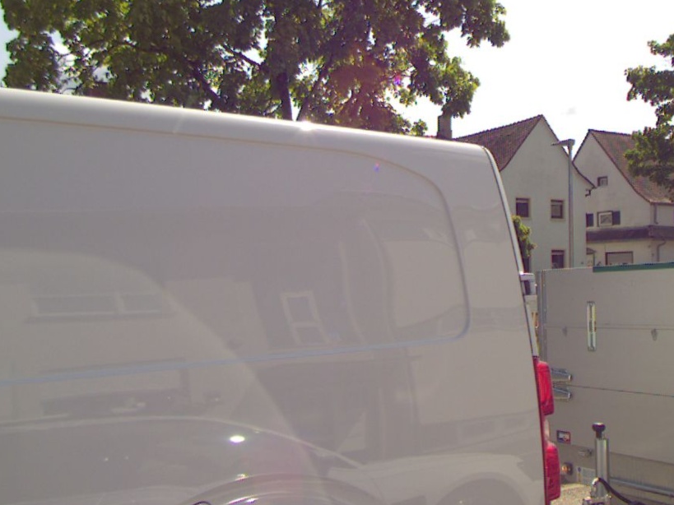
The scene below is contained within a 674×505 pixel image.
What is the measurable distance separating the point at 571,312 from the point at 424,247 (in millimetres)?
555

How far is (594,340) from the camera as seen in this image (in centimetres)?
243

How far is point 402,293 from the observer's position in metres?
2.11

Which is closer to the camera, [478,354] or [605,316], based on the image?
[478,354]

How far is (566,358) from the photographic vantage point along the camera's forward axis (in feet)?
7.69

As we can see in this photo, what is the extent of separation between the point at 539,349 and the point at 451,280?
0.35 metres

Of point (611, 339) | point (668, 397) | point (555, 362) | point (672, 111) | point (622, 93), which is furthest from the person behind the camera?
point (672, 111)

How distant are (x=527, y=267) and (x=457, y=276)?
0.28 meters

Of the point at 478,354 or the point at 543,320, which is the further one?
the point at 543,320

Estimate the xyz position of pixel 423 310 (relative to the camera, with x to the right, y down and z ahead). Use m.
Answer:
(0.23, 0.15, 2.12)

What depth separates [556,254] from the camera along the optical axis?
244cm

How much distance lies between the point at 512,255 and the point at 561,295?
207 mm

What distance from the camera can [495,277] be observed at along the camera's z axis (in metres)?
2.28

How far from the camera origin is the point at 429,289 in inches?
84.6

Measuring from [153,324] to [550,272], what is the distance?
3.99 ft

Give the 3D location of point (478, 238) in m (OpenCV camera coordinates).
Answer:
(0.40, -0.04, 2.30)

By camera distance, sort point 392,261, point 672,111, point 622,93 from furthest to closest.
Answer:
point 672,111 > point 622,93 > point 392,261

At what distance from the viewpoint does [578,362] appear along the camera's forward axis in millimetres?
2364

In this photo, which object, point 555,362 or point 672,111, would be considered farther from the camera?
point 672,111

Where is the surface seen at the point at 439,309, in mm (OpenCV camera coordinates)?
(273, 147, 2155)

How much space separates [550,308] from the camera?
237cm

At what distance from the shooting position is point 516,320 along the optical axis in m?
2.28

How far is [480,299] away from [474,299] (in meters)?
0.02
